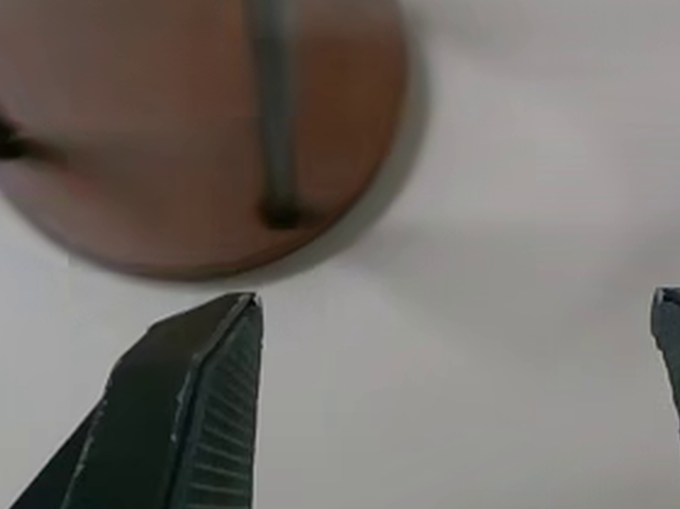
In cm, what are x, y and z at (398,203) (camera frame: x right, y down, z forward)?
(1.4, -1.2, 21.9)

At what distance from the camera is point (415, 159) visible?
223 mm

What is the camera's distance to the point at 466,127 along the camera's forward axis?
0.23 meters

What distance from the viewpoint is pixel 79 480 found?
68 millimetres

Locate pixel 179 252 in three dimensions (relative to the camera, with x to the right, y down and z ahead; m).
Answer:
(-0.035, -0.001, 0.212)

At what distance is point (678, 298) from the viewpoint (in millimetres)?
96

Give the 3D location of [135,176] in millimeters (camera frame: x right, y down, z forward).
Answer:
(-46, -18, 216)

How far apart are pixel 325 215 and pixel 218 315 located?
0.13 m

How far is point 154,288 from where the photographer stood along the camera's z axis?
21.2 centimetres

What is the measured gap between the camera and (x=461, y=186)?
0.22m

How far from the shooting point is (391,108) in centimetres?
22.3

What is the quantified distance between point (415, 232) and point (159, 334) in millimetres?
136

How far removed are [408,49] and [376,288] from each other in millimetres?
60

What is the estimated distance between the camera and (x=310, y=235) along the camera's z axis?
213mm

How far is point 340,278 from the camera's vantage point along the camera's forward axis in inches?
8.38

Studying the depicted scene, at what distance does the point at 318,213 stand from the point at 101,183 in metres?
0.05
